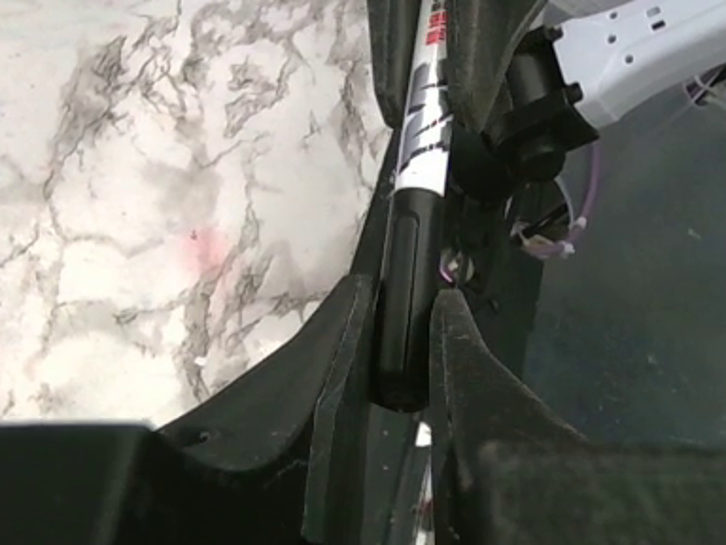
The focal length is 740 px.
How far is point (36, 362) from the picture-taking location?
0.43 m

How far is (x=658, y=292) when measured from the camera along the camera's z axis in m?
0.65

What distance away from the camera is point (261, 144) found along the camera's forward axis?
537 mm

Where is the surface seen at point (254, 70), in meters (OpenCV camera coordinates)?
(-0.081, -0.152, 0.557)

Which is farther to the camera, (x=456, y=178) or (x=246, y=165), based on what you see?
(x=456, y=178)

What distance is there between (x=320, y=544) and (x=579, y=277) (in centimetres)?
57.3

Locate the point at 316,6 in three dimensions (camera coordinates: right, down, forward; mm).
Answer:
(-38, -222, 607)

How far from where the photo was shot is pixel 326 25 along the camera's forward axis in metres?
0.60

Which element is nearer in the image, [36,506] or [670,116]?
[36,506]

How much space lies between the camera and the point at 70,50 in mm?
501

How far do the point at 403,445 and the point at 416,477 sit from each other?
0.87 inches

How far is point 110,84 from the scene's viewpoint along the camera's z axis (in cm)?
50.4

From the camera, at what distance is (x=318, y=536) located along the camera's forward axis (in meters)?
0.08

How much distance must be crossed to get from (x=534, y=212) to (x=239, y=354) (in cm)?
28.2

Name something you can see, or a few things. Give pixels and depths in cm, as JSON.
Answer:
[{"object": "marker", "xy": [424, 72], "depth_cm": 15.1}]

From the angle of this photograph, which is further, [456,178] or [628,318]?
[628,318]

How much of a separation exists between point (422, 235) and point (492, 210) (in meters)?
0.46

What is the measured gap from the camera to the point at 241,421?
0.08m
